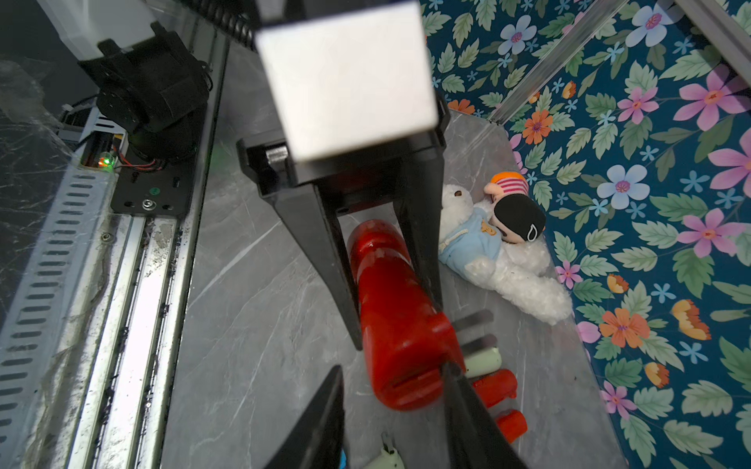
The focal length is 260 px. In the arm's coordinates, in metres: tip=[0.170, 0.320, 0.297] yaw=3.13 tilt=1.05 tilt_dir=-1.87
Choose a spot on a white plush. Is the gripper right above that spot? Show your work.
White plush: at (509, 276)
Going straight down, the gripper lands at: (389, 378)
Offset right in the image ≈ 0.298 m
Offset up in the image ≈ 0.145 m
Image right, in the arm's axes = (cos(yaw), sin(yaw)) = (cos(3.13), sin(3.13)) = (-1.000, 0.012)
Image up, in the arm's axes = (-sin(yaw), cos(yaw)) = (-0.012, -1.000)
Move = offset right × image right + offset up × image up = 0.298 × (-1.000, 0.012) + 0.145 × (-0.012, -1.000) = (-0.300, -0.141) m
Goal = tip + move = (0.170, 0.320) + (-0.300, -0.141) = (-0.130, 0.179) m
Length of the move = √((-0.300)² + (-0.141)²) = 0.331 m
Lined up (within 0.02 m)? 0.331 ≥ 0.02, so no
